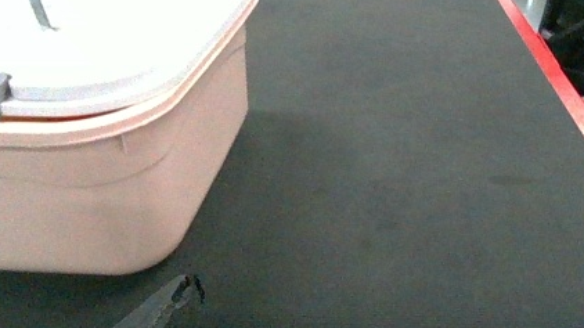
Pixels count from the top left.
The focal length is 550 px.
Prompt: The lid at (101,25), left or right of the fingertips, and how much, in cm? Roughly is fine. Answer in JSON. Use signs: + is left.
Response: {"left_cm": 22}

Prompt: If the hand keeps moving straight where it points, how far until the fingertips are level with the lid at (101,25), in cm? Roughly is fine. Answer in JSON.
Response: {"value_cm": 34}

